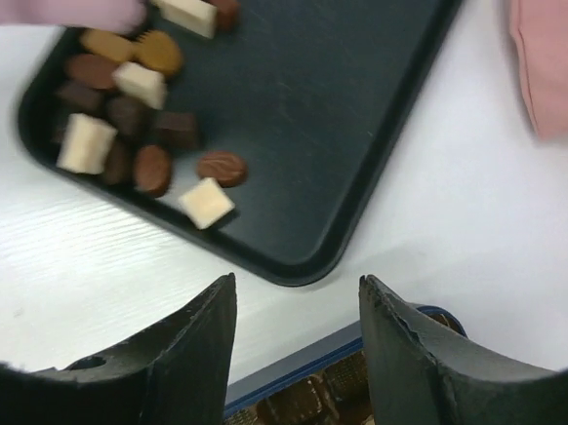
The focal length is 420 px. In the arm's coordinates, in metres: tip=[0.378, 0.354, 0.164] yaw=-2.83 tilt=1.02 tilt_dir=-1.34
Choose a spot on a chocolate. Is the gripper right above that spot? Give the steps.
Chocolate: pixel (222, 166)
Going straight down, the gripper lands at: (271, 287)
Gap right in the image ≈ -0.035 m
Gap up in the image ≈ 0.083 m
Image right, in the arm's axes = (cos(yaw), sin(yaw)) = (cos(-2.83), sin(-2.83)) = (-0.952, -0.307)
Image up, in the arm's axes = (-sin(yaw), cos(yaw)) = (0.307, -0.952)
Move = gap right · image right + gap up · image up = -0.035 · (-0.952, -0.307) + 0.083 · (0.307, -0.952) = (0.059, -0.068) m
Goal = tip + move = (0.378, 0.354) + (0.059, -0.068) = (0.437, 0.286) m
Distance to move = √(0.059² + (-0.068)²) = 0.090 m
Lined up (within 0.02 m)? 0.090 ≥ 0.02, so no
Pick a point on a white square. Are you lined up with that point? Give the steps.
White square: pixel (207, 205)
Going straight down, the gripper lands at: (271, 287)
Gap right in the image ≈ -0.044 m
Gap up in the image ≈ 0.055 m
Image right, in the arm's axes = (cos(yaw), sin(yaw)) = (cos(-2.83), sin(-2.83)) = (-0.952, -0.307)
Image up, in the arm's axes = (-sin(yaw), cos(yaw)) = (0.307, -0.952)
Move = gap right · image right + gap up · image up = -0.044 · (-0.952, -0.307) + 0.055 · (0.307, -0.952) = (0.059, -0.039) m
Goal = tip + move = (0.378, 0.354) + (0.059, -0.039) = (0.437, 0.315) m
Distance to move = √(0.059² + (-0.039)²) = 0.071 m
Lined up (within 0.02 m)? 0.071 ≥ 0.02, so no
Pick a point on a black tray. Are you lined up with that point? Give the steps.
Black tray: pixel (299, 87)
Going straight down, the gripper lands at: (271, 287)
Gap right in the image ≈ 0.020 m
Gap up in the image ≈ 0.150 m
Image right, in the arm's axes = (cos(yaw), sin(yaw)) = (cos(-2.83), sin(-2.83)) = (-0.952, -0.307)
Image up, in the arm's axes = (-sin(yaw), cos(yaw)) = (0.307, -0.952)
Move = gap right · image right + gap up · image up = 0.020 · (-0.952, -0.307) + 0.150 · (0.307, -0.952) = (0.027, -0.149) m
Goal = tip + move = (0.378, 0.354) + (0.027, -0.149) = (0.405, 0.205) m
Distance to move = √(0.027² + (-0.149)²) = 0.151 m
Lined up (within 0.02 m)? 0.151 ≥ 0.02, so no
